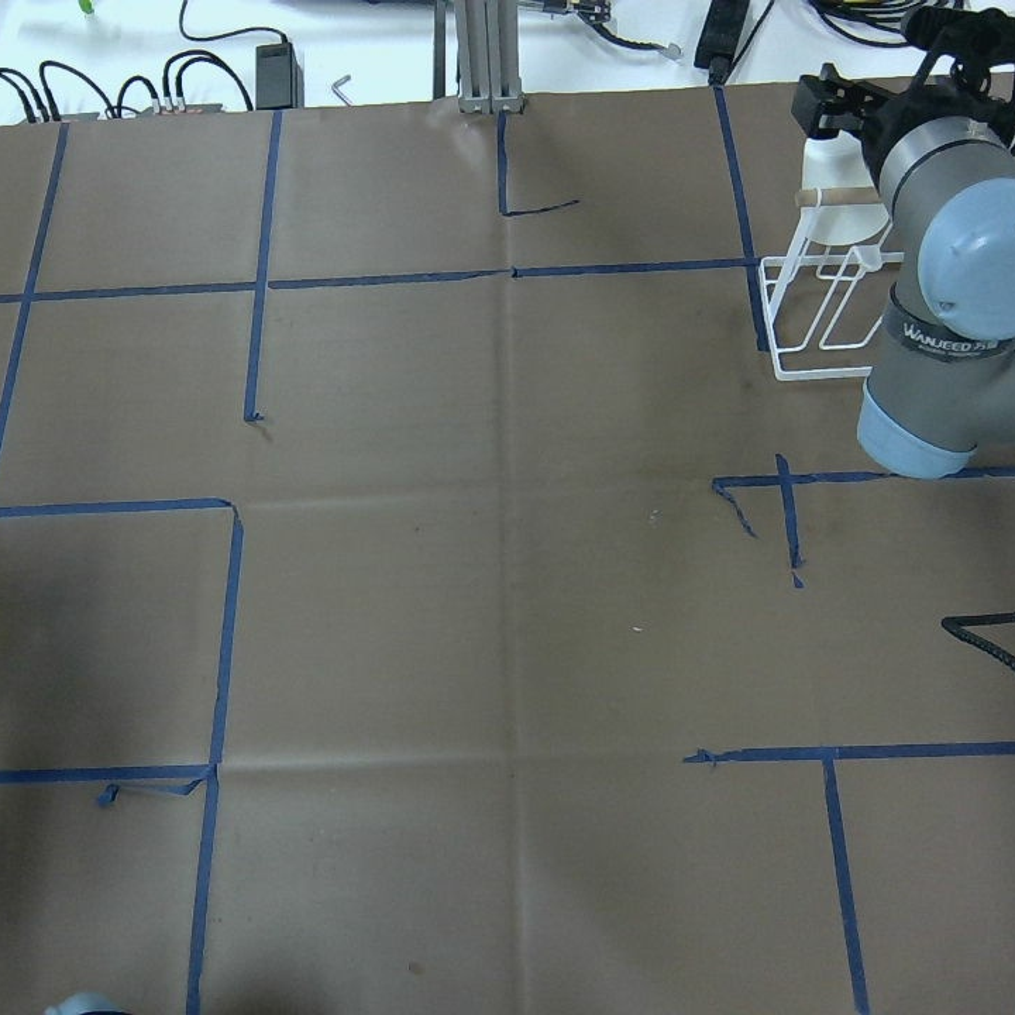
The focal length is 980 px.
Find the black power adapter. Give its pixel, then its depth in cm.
(279, 82), 119.3 cm
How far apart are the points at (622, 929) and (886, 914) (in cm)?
19.4
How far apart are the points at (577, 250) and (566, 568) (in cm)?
34.0
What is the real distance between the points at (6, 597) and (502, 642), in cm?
44.1
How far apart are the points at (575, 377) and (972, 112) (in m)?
0.405
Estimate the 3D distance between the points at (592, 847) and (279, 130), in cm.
81.2
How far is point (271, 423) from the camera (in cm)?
93.2
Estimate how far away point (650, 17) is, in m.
1.229
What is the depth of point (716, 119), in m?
1.047
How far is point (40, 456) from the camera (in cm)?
93.0
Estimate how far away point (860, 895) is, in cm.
73.5
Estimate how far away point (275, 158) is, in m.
1.060
